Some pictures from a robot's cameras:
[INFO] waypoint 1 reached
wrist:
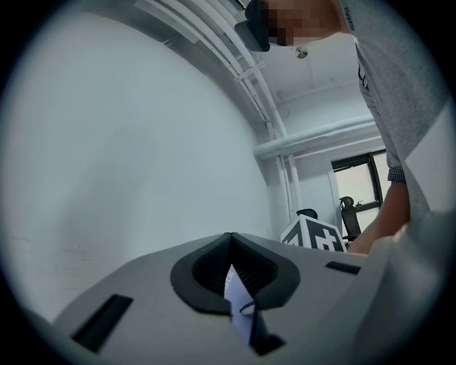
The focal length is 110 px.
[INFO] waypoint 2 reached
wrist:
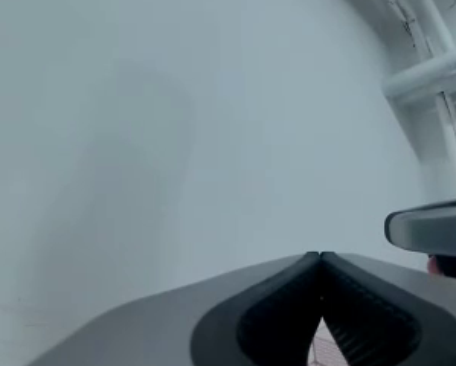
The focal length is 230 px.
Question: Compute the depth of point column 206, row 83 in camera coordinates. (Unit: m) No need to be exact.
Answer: ~0.6 m

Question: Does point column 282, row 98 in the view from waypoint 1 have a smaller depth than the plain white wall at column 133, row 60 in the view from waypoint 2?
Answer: no

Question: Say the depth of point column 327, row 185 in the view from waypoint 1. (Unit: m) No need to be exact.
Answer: ~1.2 m

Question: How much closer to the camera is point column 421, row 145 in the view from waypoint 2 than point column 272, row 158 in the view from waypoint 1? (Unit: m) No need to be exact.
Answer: 0.5 m

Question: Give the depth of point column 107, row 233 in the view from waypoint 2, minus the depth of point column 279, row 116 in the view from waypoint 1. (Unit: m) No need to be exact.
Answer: -0.8 m

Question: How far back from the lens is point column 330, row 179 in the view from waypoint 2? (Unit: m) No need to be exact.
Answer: ~0.8 m

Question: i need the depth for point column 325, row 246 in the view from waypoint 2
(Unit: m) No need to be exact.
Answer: ~0.7 m

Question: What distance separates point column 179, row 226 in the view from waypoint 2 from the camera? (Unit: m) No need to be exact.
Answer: ~0.5 m

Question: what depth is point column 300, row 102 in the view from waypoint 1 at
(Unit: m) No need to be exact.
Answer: ~1.4 m

